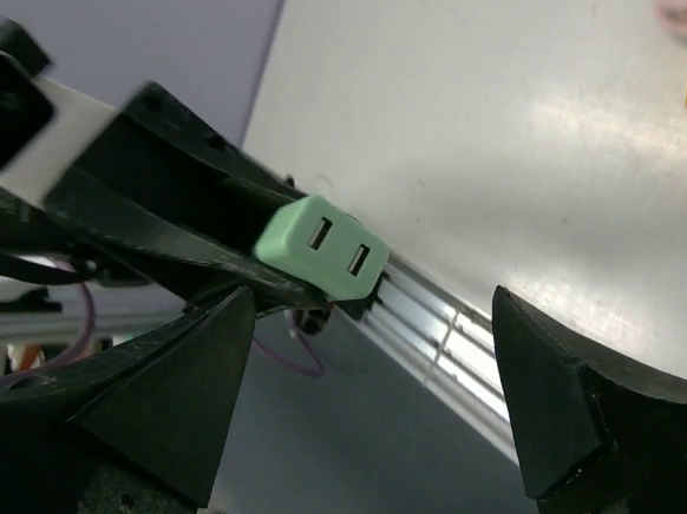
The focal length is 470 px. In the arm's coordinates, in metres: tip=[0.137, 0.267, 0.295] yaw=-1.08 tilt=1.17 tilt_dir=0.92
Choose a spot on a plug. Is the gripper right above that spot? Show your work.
Plug: pixel (311, 241)
Spot straight below the gripper: (643, 297)
Error right in the image ≈ -0.030 m
Error up in the image ≈ 0.020 m
Image right, in the arm's axes = (cos(yaw), sin(yaw)) = (cos(-1.08), sin(-1.08)) = (0.471, -0.882)
Image up, in the arm's axes = (-sin(yaw), cos(yaw)) = (0.882, 0.471)
Move = error right · image right + error up · image up = -0.030 · (0.471, -0.882) + 0.020 · (0.882, 0.471) = (0.004, 0.036) m
Goal = tip + move = (0.137, 0.267) + (0.004, 0.036) = (0.141, 0.303) m
Length of the move = √(0.004² + 0.036²) = 0.036 m
Lined up (within 0.02 m)? 0.036 ≥ 0.02, so no
